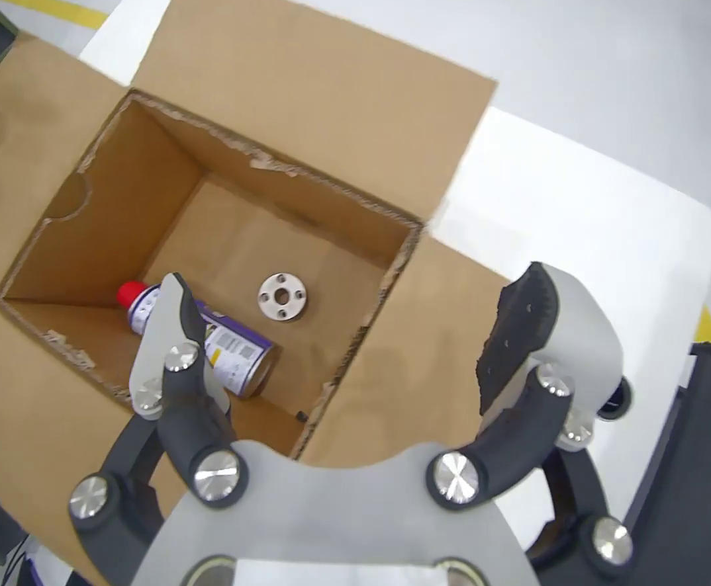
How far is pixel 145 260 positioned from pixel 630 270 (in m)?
0.63

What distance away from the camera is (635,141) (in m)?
1.08

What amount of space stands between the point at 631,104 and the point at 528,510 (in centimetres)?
150.7

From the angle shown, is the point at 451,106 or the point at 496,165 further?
the point at 496,165

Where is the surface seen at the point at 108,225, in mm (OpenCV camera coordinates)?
(-269, -71, 324)

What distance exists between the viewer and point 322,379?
0.38 meters

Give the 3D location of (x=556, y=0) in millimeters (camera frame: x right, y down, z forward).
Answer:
(883, -1269, 1158)

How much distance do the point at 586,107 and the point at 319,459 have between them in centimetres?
151.7

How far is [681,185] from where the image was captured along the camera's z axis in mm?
1056

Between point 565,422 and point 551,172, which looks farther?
point 551,172

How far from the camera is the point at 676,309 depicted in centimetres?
37.9

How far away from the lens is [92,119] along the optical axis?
26.0 centimetres

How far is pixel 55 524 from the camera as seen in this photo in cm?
22.4

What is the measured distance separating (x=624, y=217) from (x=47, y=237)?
2.145ft

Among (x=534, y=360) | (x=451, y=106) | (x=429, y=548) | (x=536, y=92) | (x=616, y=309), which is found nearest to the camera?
(x=429, y=548)

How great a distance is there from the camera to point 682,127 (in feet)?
3.51

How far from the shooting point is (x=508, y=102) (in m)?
1.13

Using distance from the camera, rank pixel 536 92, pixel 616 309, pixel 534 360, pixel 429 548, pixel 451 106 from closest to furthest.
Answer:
pixel 429 548 < pixel 534 360 < pixel 451 106 < pixel 616 309 < pixel 536 92

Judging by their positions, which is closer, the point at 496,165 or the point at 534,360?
the point at 534,360

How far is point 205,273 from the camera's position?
15.88 inches

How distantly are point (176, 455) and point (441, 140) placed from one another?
0.800 ft

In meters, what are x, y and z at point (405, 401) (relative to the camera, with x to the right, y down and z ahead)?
(0.034, 0.077, 0.233)

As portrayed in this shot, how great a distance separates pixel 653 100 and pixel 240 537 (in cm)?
177.7
